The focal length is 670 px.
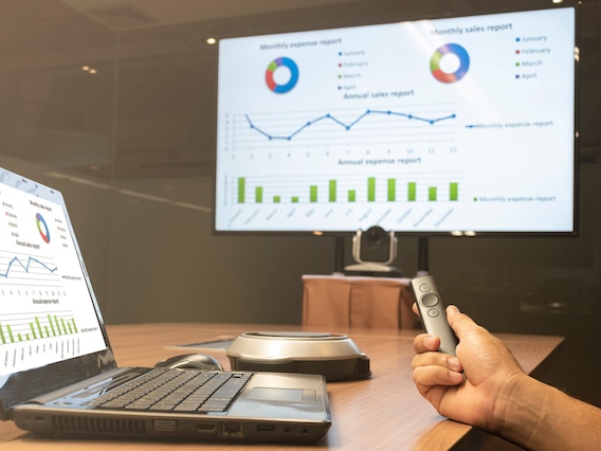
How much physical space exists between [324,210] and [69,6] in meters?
1.17

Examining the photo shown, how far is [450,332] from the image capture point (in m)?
0.70

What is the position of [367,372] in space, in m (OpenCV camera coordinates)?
(0.09, 0.19, 0.86)

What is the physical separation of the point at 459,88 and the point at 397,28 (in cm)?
27

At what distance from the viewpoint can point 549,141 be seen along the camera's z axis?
6.07 feet

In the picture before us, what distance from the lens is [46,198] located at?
2.25 feet

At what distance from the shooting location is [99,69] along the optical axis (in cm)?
248

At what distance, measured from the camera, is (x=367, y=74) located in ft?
6.67

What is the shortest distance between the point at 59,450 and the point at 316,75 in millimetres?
1765

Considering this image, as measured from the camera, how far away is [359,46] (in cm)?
205

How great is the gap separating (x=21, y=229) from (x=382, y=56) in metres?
1.60

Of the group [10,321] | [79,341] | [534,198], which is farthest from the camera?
[534,198]

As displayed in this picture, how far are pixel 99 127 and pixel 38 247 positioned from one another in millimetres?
1975

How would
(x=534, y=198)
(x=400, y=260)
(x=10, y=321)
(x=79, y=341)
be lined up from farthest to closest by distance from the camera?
(x=400, y=260)
(x=534, y=198)
(x=79, y=341)
(x=10, y=321)

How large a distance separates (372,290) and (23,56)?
4.26 feet

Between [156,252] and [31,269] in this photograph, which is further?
[156,252]

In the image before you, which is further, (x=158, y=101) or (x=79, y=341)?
(x=158, y=101)

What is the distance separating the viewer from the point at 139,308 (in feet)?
8.55

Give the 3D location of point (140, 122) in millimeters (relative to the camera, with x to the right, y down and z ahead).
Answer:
(-625, -403, 2600)

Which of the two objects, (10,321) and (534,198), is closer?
(10,321)

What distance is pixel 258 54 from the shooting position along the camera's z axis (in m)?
2.14

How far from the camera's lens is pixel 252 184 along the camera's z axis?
2.09 m

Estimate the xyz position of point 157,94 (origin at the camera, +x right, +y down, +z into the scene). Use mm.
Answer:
(-560, -510, 2601)
